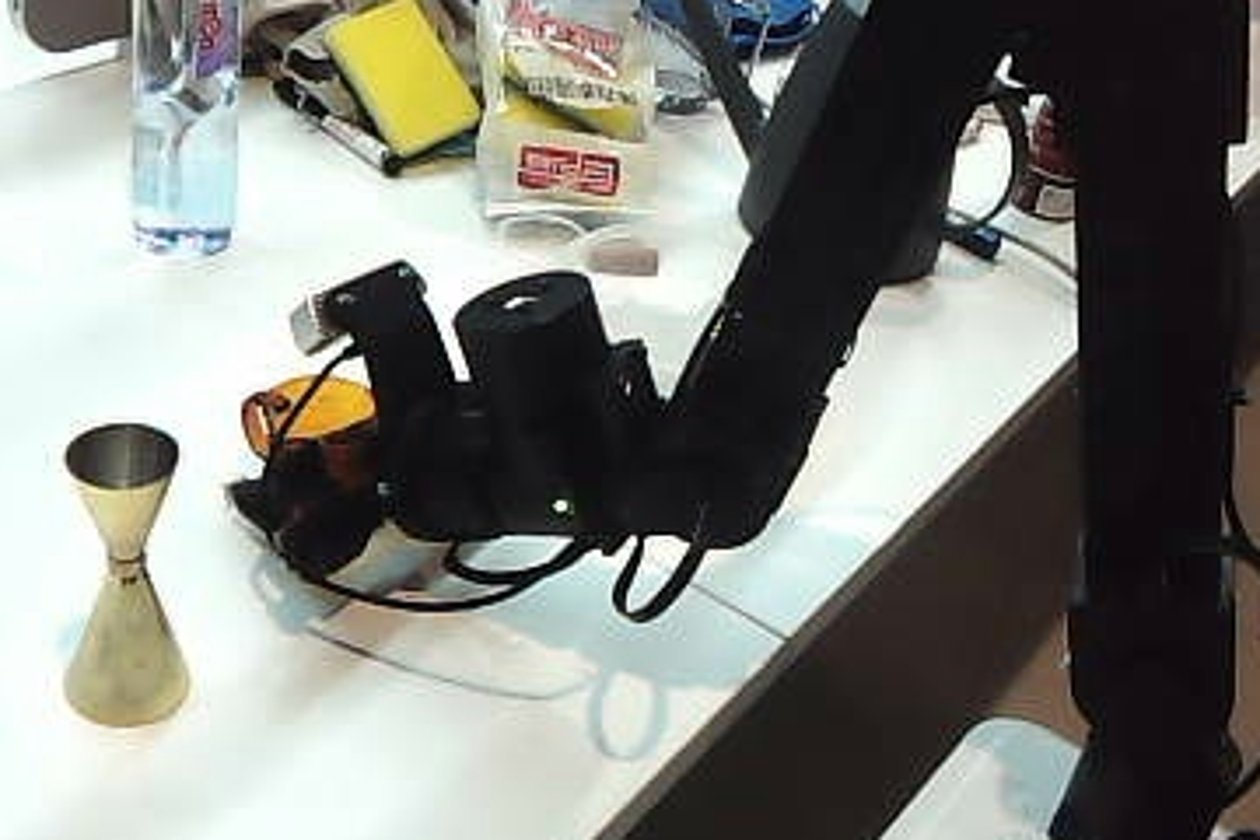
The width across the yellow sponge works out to 7.2 centimeters.
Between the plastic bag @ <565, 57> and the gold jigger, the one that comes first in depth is the gold jigger.
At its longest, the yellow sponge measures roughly 10.7 centimeters.
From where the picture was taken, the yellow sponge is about 112.1 centimeters away.
